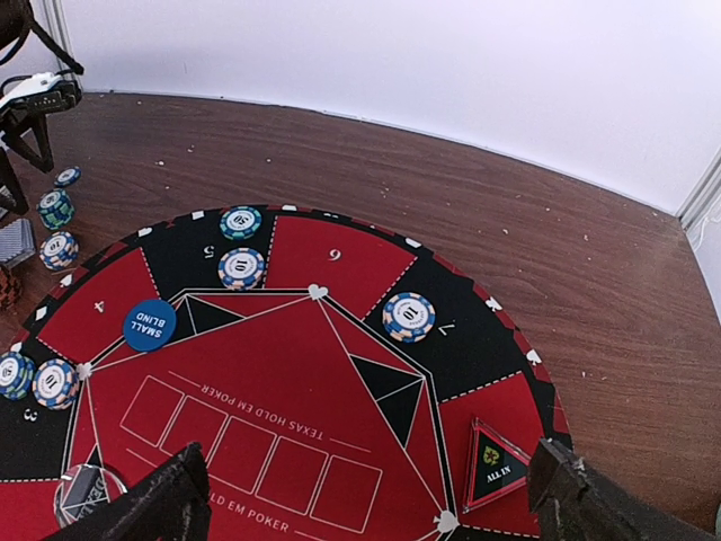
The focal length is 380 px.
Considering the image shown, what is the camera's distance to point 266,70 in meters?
0.512

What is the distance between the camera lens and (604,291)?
1.159 ft

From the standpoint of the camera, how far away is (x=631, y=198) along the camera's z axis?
516mm

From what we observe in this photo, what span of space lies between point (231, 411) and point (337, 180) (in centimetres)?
26.9

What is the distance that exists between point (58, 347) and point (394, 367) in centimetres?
28.4

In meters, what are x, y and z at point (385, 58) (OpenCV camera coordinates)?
(0.027, -0.284, 0.466)

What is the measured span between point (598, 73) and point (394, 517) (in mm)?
545

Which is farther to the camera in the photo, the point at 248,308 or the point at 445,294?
the point at 445,294

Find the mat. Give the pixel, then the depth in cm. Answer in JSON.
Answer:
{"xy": [339, 254], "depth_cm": 34.4}

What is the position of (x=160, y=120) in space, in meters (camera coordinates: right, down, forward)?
(-0.303, -0.217, 0.480)

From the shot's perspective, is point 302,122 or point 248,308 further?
point 302,122

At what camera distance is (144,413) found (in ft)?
0.754

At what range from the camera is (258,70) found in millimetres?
515

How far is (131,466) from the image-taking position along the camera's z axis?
8.02 inches

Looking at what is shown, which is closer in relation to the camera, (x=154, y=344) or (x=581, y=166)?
(x=154, y=344)

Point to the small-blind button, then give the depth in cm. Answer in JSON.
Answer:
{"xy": [150, 325], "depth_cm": 27.2}

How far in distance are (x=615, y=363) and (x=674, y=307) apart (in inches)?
5.86

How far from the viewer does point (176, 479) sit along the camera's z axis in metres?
0.074

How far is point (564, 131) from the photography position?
1.562 ft
